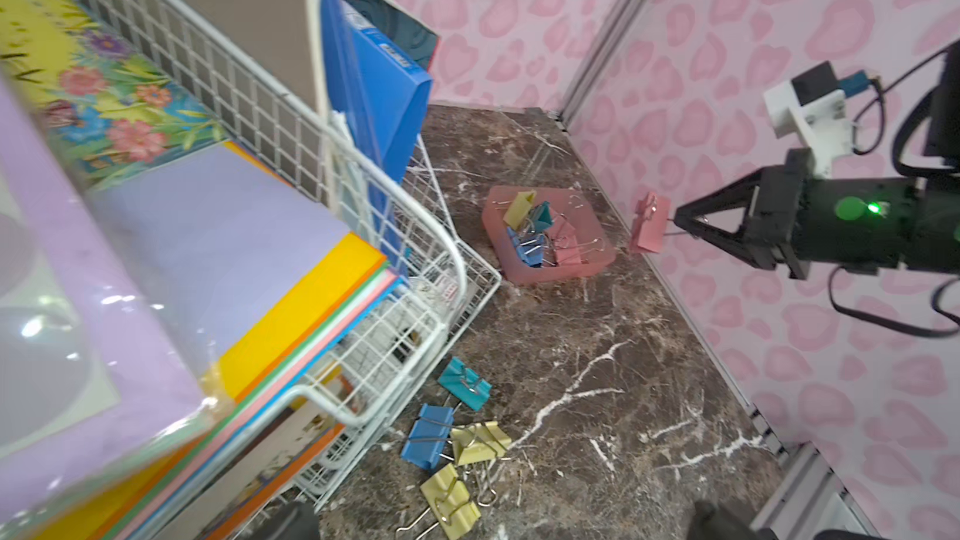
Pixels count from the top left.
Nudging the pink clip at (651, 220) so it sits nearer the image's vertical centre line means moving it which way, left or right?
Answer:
Left.
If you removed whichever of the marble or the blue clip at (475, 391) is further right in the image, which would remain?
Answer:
The blue clip.
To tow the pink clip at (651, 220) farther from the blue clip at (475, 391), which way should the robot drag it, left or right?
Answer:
Right.
